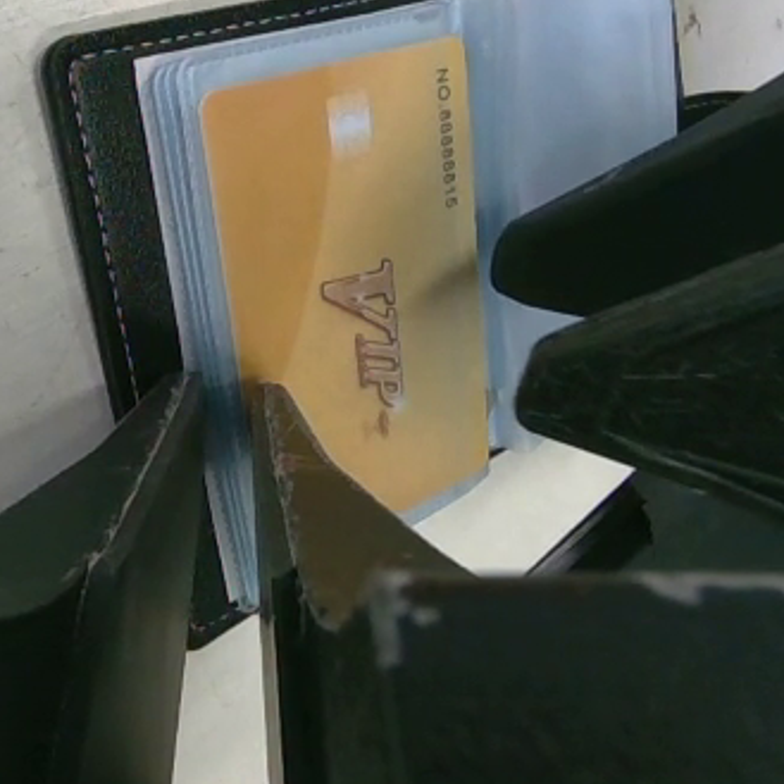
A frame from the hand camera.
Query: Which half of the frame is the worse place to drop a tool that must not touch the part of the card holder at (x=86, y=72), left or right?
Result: left
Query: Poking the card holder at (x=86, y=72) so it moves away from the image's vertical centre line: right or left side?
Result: right
